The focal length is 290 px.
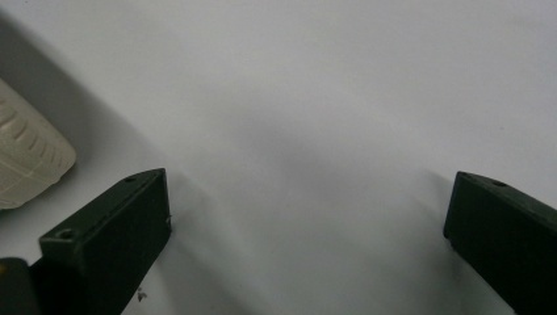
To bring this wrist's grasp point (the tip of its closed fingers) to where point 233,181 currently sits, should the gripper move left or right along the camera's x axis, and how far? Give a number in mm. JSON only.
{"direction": "left", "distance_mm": 25}

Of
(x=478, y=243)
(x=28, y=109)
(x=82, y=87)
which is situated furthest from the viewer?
(x=82, y=87)

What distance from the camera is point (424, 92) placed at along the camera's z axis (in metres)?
0.123

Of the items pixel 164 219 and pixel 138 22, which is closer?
pixel 164 219

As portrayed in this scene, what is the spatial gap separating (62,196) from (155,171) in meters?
0.052

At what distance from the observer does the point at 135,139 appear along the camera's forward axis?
0.114m

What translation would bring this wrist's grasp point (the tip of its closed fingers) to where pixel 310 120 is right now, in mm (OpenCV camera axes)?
(5, -22, 5)

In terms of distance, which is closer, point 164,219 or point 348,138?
point 164,219

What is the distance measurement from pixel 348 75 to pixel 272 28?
4.6 centimetres

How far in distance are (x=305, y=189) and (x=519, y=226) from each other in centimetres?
6.0

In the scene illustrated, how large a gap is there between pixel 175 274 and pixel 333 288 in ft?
0.166

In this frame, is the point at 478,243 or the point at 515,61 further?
the point at 515,61

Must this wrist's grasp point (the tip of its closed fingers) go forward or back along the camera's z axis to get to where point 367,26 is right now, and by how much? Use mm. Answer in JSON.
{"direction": "forward", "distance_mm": 28}

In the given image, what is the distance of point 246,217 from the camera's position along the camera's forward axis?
100 millimetres

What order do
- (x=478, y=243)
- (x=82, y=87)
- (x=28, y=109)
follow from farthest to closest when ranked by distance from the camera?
(x=82, y=87) → (x=28, y=109) → (x=478, y=243)

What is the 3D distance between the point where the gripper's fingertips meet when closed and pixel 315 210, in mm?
18

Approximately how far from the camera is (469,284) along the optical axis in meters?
0.089

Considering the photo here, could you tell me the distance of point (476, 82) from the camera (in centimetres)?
12.5

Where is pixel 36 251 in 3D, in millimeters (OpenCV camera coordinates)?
(-77, 30, 90)

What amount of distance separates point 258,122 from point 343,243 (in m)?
0.056

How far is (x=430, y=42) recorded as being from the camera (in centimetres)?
13.5

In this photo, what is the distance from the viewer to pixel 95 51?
0.442 feet

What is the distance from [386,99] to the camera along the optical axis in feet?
0.397

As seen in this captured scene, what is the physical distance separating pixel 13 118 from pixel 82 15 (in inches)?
3.63

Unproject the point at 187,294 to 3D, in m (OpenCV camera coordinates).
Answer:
(-0.029, 0.043, 0.089)

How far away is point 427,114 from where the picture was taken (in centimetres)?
11.7

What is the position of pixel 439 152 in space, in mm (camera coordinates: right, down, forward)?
(62, -2, 110)
